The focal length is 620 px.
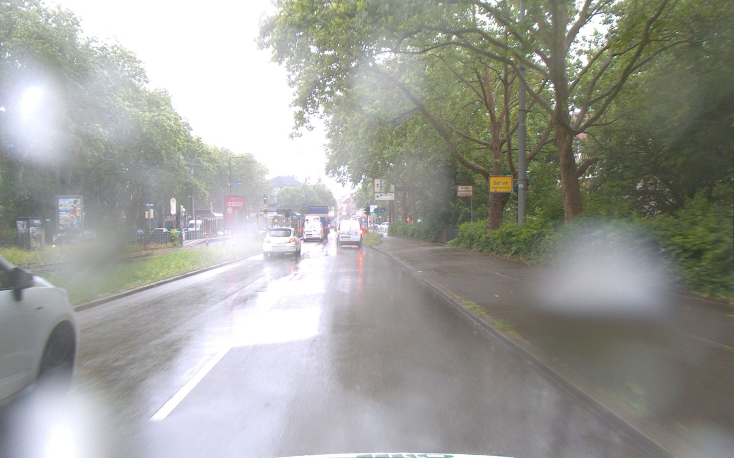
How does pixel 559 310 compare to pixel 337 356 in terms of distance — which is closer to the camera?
pixel 337 356

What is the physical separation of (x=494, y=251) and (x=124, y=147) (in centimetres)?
4474

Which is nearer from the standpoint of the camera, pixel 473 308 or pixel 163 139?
pixel 473 308

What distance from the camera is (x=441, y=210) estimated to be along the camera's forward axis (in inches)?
1753

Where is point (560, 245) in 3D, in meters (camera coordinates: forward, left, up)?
(18.61, -5.65, -0.58)

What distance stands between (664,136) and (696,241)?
24.5 metres

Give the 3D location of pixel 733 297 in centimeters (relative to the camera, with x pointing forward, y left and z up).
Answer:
(1041, -608, -116)

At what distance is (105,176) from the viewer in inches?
2912

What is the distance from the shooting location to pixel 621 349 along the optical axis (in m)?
7.07

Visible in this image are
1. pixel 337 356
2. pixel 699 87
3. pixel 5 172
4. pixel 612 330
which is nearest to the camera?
pixel 337 356

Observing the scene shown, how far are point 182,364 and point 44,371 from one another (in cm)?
213

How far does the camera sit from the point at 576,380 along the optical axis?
5.87 meters

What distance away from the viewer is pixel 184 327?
9313 millimetres

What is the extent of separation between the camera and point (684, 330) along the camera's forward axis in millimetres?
7955

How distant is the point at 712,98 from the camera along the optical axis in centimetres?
2818

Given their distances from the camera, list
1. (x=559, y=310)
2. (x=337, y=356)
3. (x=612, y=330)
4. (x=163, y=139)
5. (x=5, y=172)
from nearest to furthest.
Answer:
1. (x=337, y=356)
2. (x=612, y=330)
3. (x=559, y=310)
4. (x=5, y=172)
5. (x=163, y=139)

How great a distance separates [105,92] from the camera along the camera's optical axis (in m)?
53.2

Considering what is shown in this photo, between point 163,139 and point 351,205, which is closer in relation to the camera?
point 351,205

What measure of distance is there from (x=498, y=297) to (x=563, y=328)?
147 inches

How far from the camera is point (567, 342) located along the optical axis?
757 cm

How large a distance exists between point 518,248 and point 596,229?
26.7 ft

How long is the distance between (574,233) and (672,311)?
285 inches

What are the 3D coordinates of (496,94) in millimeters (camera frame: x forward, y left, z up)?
(32391, -6467, 6578)
